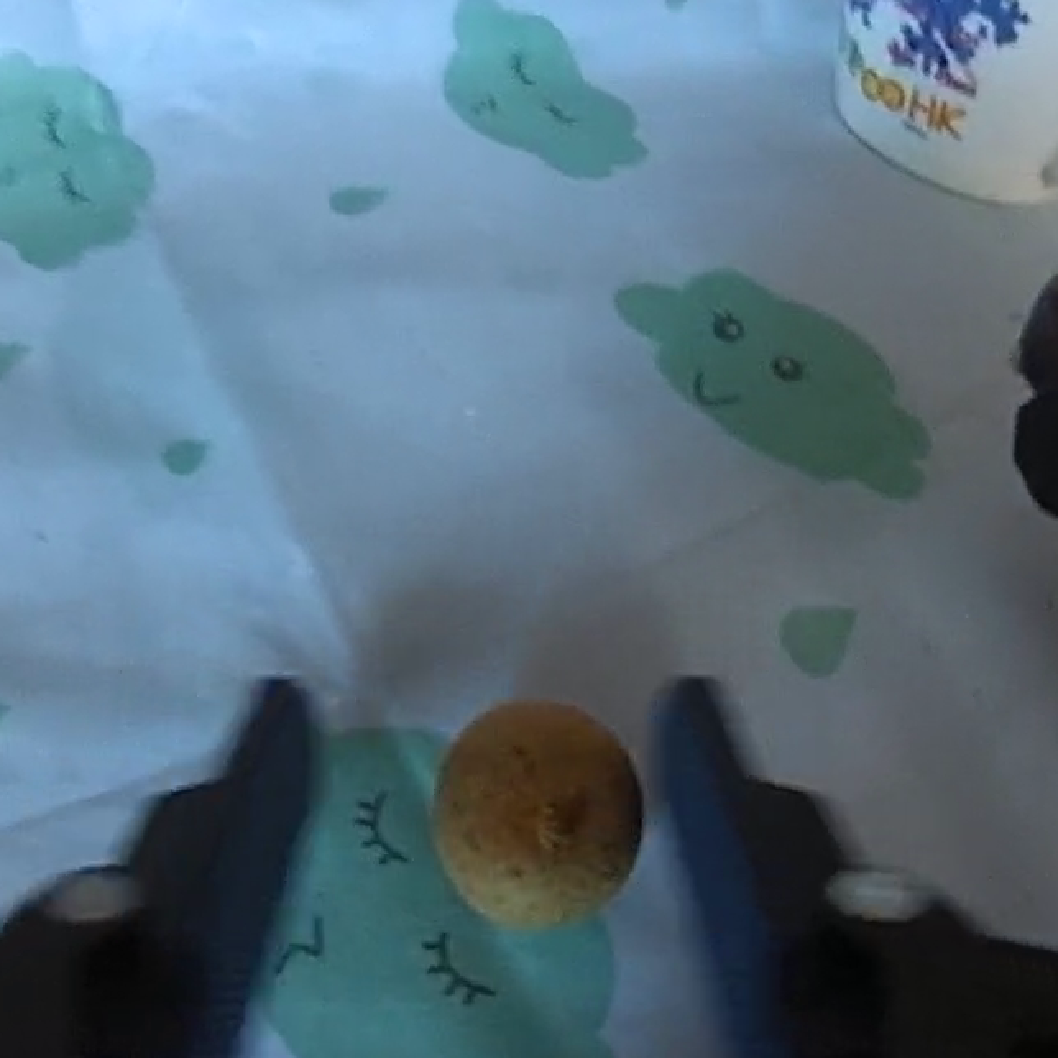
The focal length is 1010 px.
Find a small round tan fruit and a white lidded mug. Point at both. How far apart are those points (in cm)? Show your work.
Small round tan fruit: pixel (539, 818), depth ≈ 10.7 cm
White lidded mug: pixel (991, 18), depth ≈ 19.7 cm
Difference across the image ≈ 18.1 cm
Depth difference = 19.7 - 10.7 = 9.0 cm
Total distance = √(difference across the image² + depth difference²) = √(18.1² + 9.0²) = 20.2 cm
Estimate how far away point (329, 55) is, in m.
0.238
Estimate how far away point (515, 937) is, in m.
0.115
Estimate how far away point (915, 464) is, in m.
0.169
